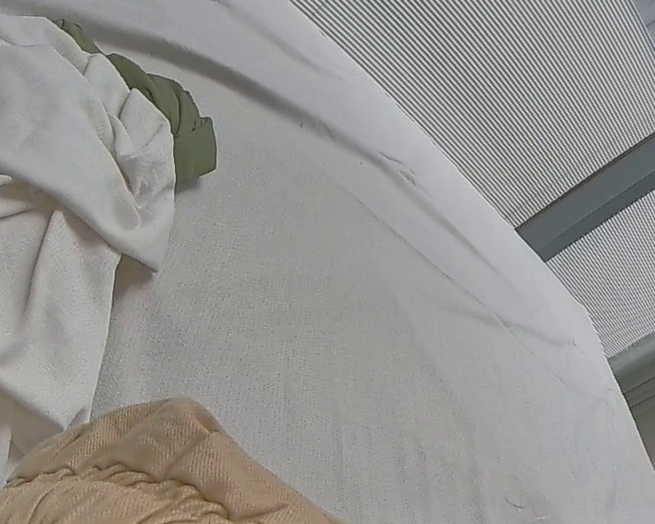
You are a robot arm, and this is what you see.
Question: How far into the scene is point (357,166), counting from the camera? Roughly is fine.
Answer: 578 millimeters.

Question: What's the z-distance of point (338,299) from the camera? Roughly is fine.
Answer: 368 millimeters.

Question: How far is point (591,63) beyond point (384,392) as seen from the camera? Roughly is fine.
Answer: 772 millimeters.

